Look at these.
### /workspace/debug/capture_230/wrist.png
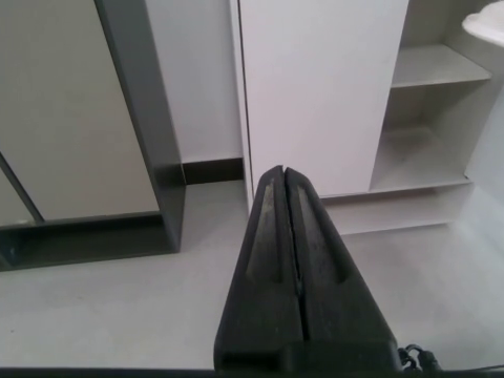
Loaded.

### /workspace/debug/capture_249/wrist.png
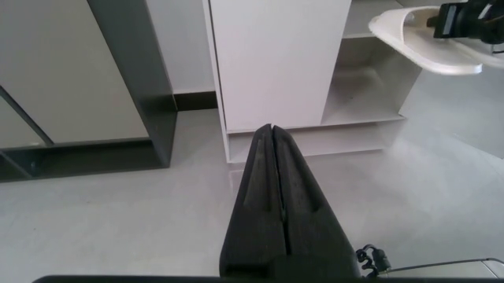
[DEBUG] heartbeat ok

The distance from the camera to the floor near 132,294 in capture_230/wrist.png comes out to sixty-nine centimetres.
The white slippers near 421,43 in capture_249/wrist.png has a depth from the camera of thirty-four centimetres.
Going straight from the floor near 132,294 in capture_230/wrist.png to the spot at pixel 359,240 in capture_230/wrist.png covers fifty centimetres.
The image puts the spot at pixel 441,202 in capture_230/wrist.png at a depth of eighty centimetres.
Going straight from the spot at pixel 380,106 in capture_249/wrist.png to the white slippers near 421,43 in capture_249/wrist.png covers thirty-four centimetres.
